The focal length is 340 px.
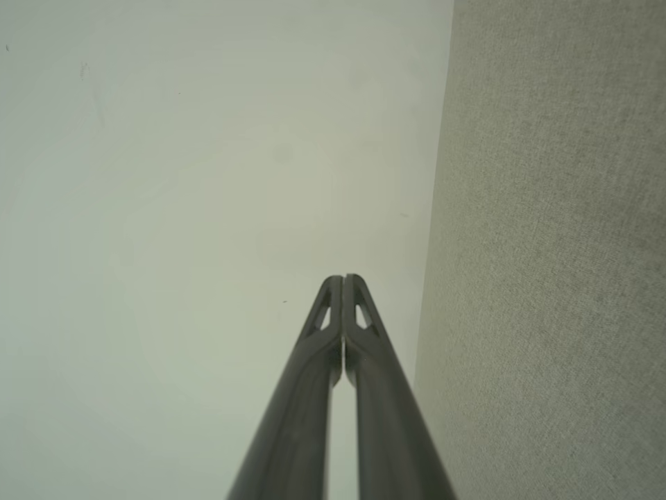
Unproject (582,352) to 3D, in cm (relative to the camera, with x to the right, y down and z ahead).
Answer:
(13.8, 5.6, 17.2)

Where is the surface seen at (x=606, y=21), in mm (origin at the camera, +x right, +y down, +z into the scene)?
(135, -114, 160)

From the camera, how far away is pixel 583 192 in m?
0.173

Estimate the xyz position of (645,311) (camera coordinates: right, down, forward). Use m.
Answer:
(0.141, 0.027, 0.138)

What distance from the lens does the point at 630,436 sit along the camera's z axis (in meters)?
0.143

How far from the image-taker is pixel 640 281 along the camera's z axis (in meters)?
0.141

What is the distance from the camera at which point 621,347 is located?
14.9 centimetres

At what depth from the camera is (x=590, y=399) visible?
0.167 m

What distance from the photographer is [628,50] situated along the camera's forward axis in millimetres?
148

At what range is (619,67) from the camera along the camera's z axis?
0.153 m

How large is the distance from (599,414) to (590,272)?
0.250 feet

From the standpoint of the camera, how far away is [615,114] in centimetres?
15.5

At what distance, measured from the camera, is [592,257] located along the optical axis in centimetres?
16.8
